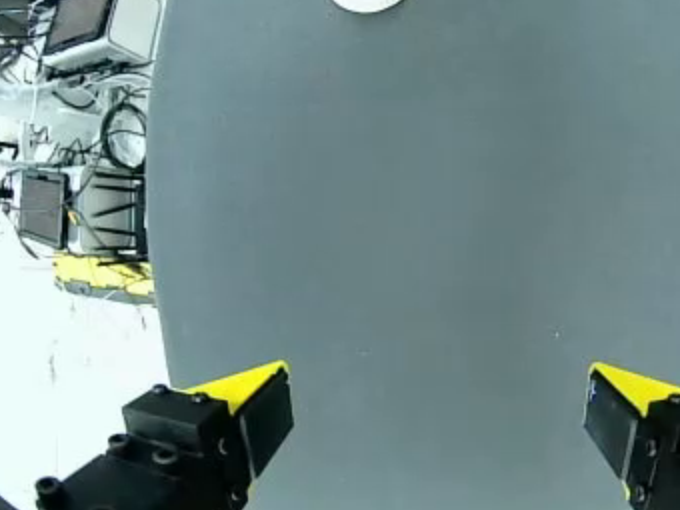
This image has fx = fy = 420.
Prompt: Which one's further back, point <321, 173> or point <679, 481>?
Response: point <321, 173>

Prompt: Find the distance between point <205, 141> and the camera. (Unit: centimetres) Round it. Leave out the unit.
Response: 36

Prompt: Am I right that point <191, 327> is closer to the camera than point <583, 283>, or not? Reply YES or NO.
Response: NO.

